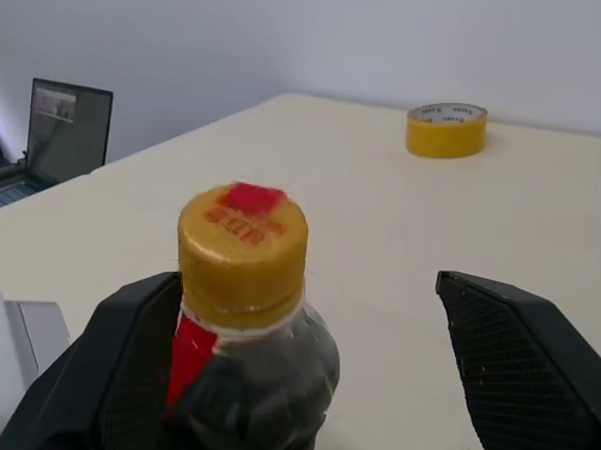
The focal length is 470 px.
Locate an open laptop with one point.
column 66, row 128
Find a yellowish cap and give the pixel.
column 242, row 253
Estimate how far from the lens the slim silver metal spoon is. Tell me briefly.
I don't see any slim silver metal spoon in this image.
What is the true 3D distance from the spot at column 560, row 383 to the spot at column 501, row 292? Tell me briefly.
~0.022 m
